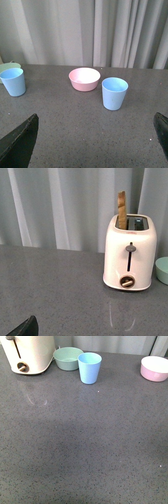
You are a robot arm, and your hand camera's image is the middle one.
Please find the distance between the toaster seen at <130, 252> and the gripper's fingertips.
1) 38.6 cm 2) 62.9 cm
1
